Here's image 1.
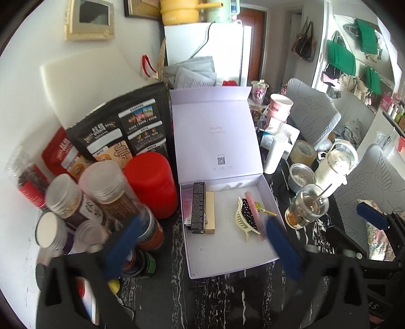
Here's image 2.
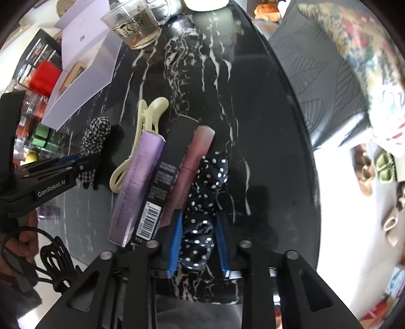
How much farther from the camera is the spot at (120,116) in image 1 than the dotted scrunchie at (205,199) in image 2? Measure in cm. 16.3 cm
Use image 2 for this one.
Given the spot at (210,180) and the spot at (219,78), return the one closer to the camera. The spot at (210,180)
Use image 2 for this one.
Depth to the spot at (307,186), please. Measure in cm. 11.3 cm
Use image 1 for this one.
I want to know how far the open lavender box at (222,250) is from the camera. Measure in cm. 32.4 cm
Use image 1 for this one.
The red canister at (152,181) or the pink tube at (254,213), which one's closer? The red canister
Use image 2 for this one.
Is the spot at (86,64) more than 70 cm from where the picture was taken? No
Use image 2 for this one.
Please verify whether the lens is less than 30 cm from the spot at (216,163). Yes
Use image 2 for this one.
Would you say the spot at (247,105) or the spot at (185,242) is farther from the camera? The spot at (247,105)
